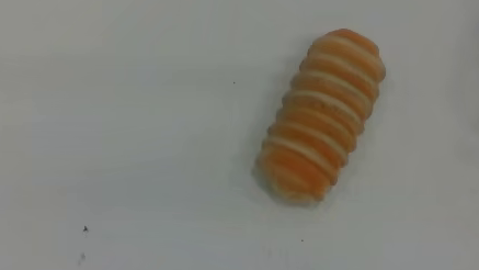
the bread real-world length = 15 cm
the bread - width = 6 cm
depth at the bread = 48 cm
